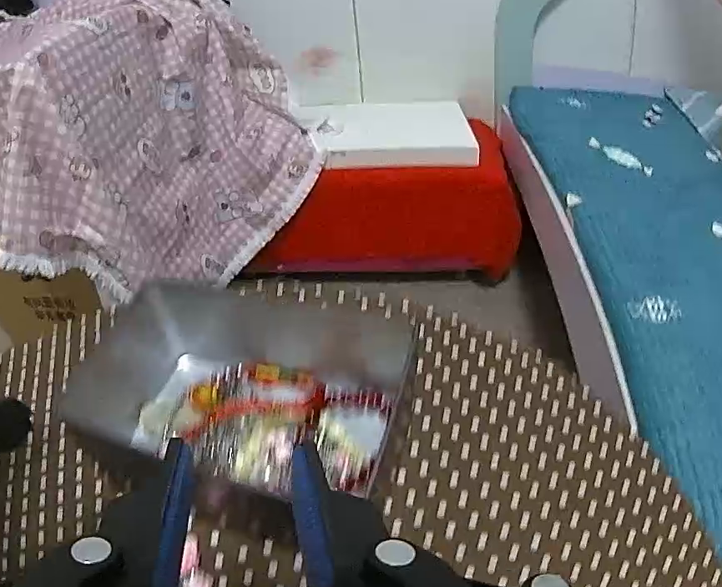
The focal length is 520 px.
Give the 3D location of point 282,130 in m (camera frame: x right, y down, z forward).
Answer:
(-0.169, -0.377, 1.145)

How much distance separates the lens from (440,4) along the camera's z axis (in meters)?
1.198

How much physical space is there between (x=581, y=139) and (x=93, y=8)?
106.8 centimetres

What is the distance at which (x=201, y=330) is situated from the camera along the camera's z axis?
0.271m

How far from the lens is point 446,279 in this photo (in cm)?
140.8

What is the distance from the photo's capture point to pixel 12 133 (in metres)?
0.595

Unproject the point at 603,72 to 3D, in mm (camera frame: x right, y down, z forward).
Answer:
(725, -622, 1268)

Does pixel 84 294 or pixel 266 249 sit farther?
pixel 266 249

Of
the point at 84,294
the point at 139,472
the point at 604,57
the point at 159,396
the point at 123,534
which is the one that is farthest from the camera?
the point at 604,57

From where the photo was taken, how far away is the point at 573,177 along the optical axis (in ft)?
3.208

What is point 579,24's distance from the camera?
1.182 meters

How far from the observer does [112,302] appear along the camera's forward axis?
0.830 m

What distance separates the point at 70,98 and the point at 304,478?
0.773 meters

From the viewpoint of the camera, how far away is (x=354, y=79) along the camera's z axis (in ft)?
4.436

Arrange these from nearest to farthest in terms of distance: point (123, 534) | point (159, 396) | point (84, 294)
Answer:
point (123, 534)
point (159, 396)
point (84, 294)

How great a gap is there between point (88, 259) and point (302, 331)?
653mm

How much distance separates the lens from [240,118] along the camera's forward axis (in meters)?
1.090

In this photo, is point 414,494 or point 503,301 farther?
point 503,301

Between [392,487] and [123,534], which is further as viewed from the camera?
[392,487]

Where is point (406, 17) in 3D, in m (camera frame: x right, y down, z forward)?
(0.157, -0.723, 1.228)

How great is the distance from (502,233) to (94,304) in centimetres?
95.5

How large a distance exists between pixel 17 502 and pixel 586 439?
0.315m

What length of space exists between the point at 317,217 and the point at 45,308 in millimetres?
660
